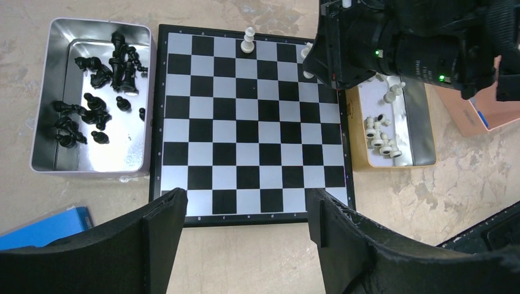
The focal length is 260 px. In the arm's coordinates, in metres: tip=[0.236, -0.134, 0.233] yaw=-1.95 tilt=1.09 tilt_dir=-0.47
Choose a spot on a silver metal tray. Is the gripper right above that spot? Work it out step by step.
Silver metal tray: at (80, 37)
Where the gripper would land: (227, 207)
Error right in the picture ~ -0.207 m
Error up in the picture ~ 0.220 m
Picture right, in the arm's axes = (cos(yaw), sin(yaw)) = (cos(-1.95), sin(-1.95)) = (-0.370, -0.929)
Picture up, in the arm's axes = (-sin(yaw), cos(yaw)) = (0.929, -0.370)
Move = error right * picture right + error up * picture up = -0.207 * (-0.370, -0.929) + 0.220 * (0.929, -0.370) = (0.281, 0.111) m
Goal = tip + move = (0.236, -0.134) + (0.281, 0.111) = (0.517, -0.023) m
Length of the move = sqrt(0.281**2 + 0.111**2) = 0.302 m
Lined up (within 0.02 m)? 0.302 >= 0.02, so no
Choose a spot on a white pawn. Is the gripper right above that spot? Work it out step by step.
White pawn: at (246, 45)
Where the gripper would land: (227, 207)
Error right in the picture ~ 0.016 m
Error up in the picture ~ 0.228 m
Picture right, in the arm's axes = (cos(yaw), sin(yaw)) = (cos(-1.95), sin(-1.95)) = (-0.370, -0.929)
Picture up, in the arm's axes = (-sin(yaw), cos(yaw)) = (0.929, -0.370)
Move = error right * picture right + error up * picture up = 0.016 * (-0.370, -0.929) + 0.228 * (0.929, -0.370) = (0.206, -0.099) m
Goal = tip + move = (0.236, -0.134) + (0.206, -0.099) = (0.442, -0.233) m
Length of the move = sqrt(0.206**2 + (-0.099)**2) = 0.229 m
Lined up (within 0.02 m)? 0.229 >= 0.02, so no
